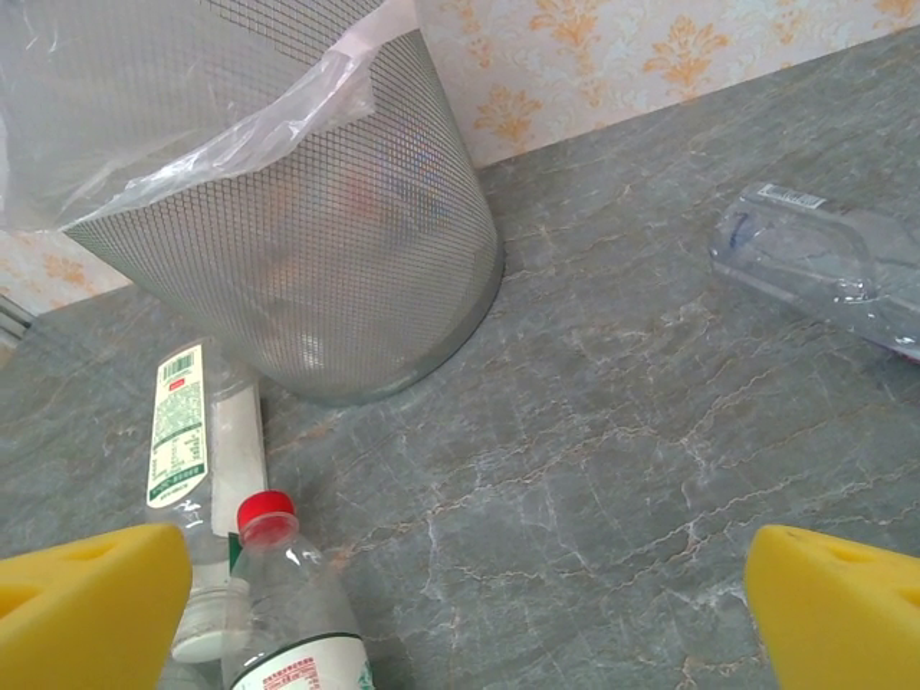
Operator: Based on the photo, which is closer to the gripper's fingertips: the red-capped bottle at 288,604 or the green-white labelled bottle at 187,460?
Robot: red-capped bottle
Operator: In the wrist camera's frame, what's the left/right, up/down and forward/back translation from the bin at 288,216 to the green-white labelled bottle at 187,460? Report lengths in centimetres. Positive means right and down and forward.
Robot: [-8.1, +13.3, +6.2]
